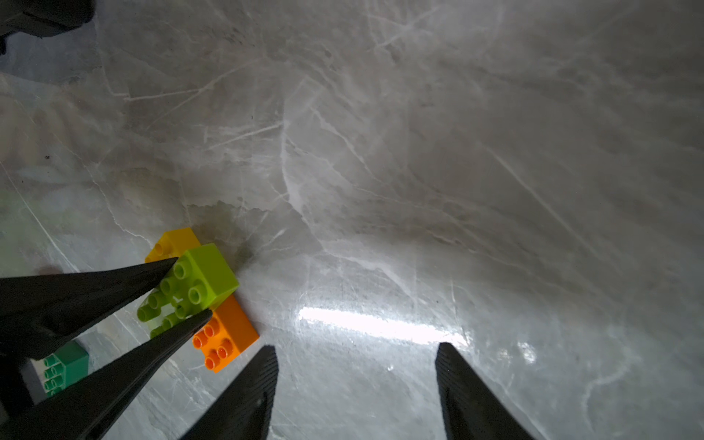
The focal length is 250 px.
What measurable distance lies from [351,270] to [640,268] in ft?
0.42

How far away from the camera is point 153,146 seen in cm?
19.6

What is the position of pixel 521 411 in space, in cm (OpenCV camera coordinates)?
(8.7, 9.1, 12.5)

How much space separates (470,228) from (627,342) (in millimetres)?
77

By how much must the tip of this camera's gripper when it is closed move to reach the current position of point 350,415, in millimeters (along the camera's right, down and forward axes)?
(0, 70, 68)

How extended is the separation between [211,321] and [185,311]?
29 mm

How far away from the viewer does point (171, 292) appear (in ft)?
0.48

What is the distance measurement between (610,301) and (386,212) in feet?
0.34

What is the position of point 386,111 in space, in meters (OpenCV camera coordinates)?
(0.019, -0.052, 0.129)

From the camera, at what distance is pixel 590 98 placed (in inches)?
3.94

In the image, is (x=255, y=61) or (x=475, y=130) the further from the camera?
(x=255, y=61)

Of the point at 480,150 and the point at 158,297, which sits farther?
the point at 158,297

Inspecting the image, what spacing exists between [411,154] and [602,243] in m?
0.09

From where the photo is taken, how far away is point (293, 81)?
14.6cm

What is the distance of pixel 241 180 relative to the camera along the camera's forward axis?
0.554 ft

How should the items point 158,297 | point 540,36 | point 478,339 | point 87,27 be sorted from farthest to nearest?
point 87,27 > point 158,297 > point 478,339 > point 540,36

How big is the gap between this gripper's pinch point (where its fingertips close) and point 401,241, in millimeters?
63

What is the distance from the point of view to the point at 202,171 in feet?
0.59

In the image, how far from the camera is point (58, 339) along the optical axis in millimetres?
131

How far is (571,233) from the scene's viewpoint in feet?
0.35

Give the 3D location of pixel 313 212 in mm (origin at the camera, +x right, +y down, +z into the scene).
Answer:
(-22, -4, 153)

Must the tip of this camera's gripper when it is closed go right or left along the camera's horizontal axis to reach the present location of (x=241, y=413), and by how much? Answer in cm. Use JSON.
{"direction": "left", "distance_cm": 3.0}

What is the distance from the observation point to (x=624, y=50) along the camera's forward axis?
95 millimetres

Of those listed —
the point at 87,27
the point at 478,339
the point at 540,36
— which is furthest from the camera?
the point at 87,27

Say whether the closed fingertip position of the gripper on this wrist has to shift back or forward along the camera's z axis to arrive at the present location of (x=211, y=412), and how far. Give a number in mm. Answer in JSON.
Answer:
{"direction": "back", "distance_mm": 31}

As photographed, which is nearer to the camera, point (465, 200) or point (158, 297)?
point (465, 200)
